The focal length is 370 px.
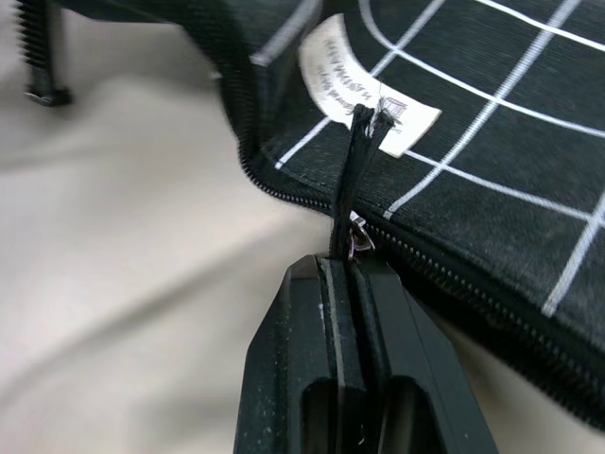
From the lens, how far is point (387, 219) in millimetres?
90

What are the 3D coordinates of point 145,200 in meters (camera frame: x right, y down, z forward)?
(-0.047, -0.008, 0.115)

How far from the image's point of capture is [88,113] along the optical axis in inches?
5.30

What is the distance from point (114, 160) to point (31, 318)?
0.177 feet

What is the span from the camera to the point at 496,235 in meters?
0.08

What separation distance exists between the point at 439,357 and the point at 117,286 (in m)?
0.09

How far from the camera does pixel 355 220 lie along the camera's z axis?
0.304 feet

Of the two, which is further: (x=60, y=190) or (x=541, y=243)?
(x=60, y=190)

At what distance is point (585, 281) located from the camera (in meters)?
0.08

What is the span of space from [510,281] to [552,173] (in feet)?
0.13

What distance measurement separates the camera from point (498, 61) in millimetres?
112

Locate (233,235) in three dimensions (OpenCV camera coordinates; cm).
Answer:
(-1.9, 0.3, 10.7)

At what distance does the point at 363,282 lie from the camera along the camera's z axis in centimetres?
7.3

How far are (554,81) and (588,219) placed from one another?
0.04 metres

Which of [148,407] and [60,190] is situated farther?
[60,190]

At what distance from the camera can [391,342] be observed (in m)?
0.06

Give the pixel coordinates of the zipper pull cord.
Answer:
(352, 180)
